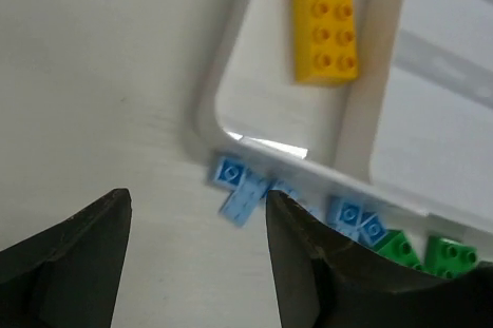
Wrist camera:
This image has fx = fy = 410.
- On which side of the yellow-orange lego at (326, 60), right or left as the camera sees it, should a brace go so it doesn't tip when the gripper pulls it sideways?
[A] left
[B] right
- A
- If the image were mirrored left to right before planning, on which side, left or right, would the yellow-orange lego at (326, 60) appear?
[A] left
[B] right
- A
